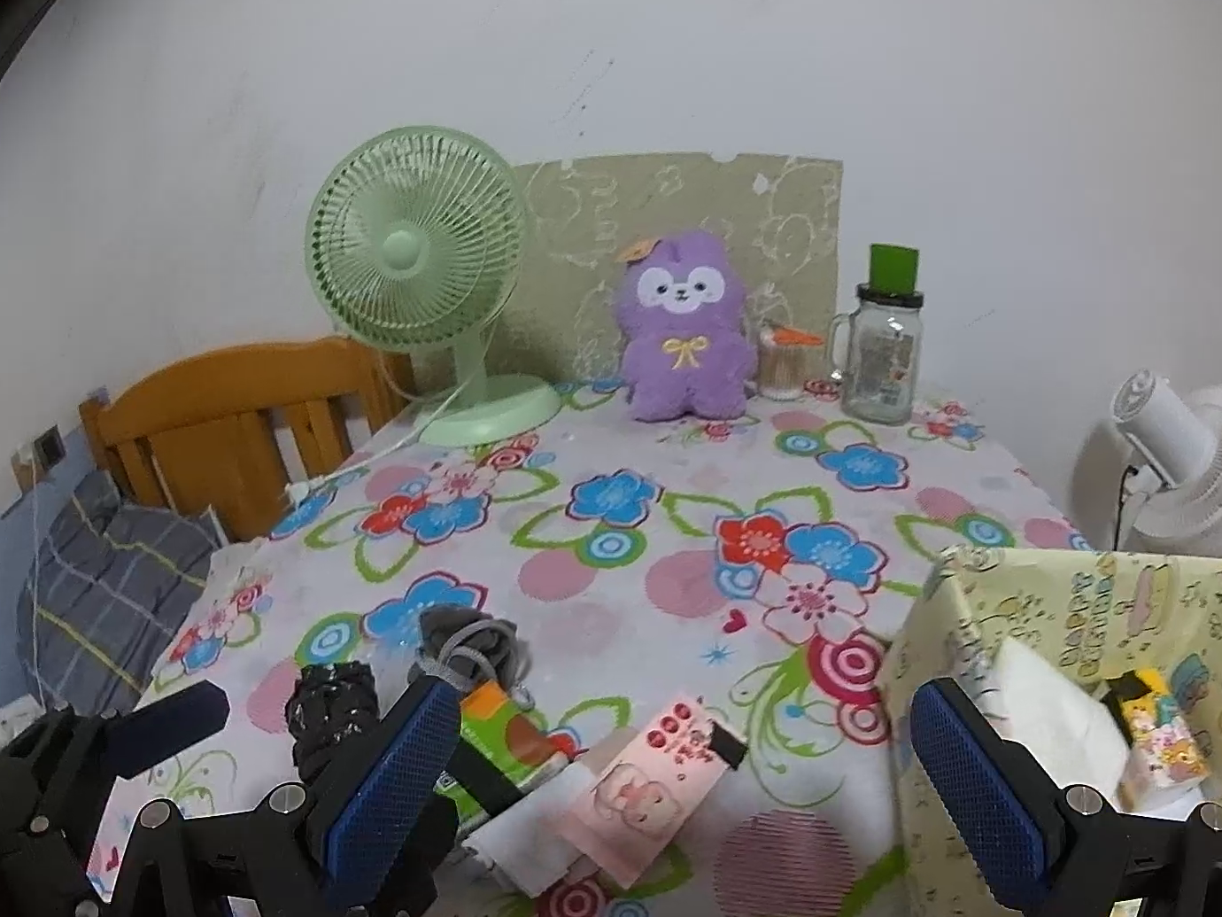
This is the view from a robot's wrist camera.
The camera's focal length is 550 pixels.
Q: Supposing the image were spun a quarter turn four times, would the green fan lie to the right or left of the purple plush toy?
A: left
Q: Which side of the purple plush toy, left or right as the camera sees it, would you poke so that it slides closer to the green fan?
A: right
